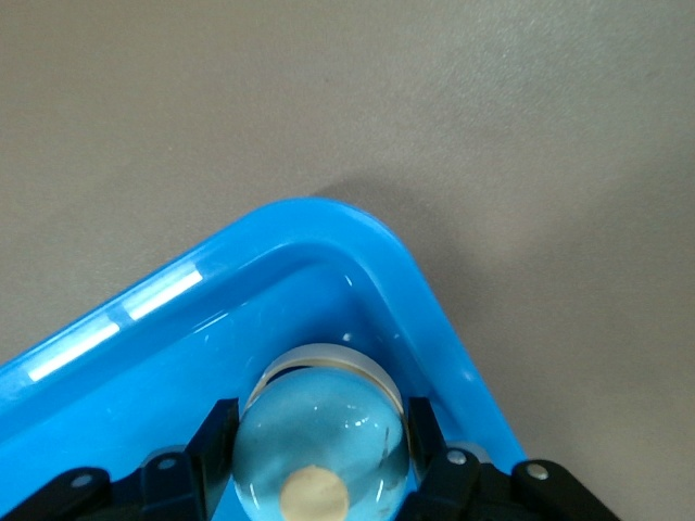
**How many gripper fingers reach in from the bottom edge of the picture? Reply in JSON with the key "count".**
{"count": 2}

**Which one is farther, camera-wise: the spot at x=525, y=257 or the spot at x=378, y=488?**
spot at x=525, y=257

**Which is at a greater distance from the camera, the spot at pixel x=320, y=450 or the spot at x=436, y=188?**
spot at x=436, y=188

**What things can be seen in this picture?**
There is a bright blue plastic tray on a grey-beige surface, a shiny light blue rounded object, a whitish curved rim behind it, and the black fingers of a gripper.

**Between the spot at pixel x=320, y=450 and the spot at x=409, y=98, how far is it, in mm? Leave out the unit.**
119

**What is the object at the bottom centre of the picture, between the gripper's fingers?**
It is a shiny, rounded, light blue object with a pale cream circle on it.

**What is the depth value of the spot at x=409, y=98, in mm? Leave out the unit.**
148

